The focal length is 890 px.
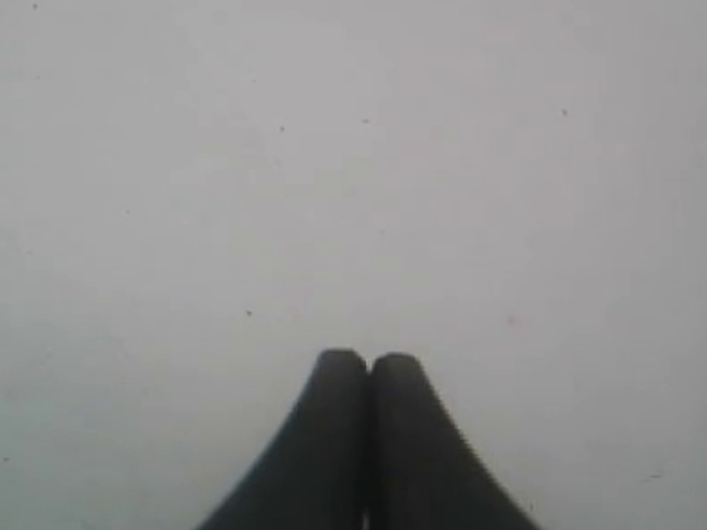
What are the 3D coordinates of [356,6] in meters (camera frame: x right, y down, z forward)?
(0.001, -0.097, 0.328)

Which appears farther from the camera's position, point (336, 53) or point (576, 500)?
point (336, 53)

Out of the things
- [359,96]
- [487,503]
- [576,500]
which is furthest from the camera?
[359,96]

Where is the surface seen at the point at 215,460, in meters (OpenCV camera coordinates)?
(-0.043, 0.060, 0.284)

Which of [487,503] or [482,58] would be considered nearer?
[487,503]

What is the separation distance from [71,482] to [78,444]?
0.44 inches

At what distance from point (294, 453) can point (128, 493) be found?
8.10 inches

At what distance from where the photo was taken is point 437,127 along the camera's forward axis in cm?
31.5

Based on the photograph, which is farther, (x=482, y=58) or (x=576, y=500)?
(x=482, y=58)

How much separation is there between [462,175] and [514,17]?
6.8 cm

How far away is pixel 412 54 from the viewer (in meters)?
0.323

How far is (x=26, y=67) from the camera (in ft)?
1.042

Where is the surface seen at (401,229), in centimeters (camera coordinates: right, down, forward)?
(1.6, -1.2, 30.5)

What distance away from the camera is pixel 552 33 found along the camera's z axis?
326 millimetres

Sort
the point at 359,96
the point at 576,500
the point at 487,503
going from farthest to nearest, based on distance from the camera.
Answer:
the point at 359,96 > the point at 576,500 > the point at 487,503

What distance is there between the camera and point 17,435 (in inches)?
11.21

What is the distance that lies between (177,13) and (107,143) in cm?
5.7

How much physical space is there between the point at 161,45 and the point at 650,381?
20.6cm

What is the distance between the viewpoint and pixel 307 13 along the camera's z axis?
326mm

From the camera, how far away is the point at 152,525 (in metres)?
0.279

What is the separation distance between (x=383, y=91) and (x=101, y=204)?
0.106 metres

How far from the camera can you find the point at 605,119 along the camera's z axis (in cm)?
31.8

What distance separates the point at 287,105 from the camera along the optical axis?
12.45 inches
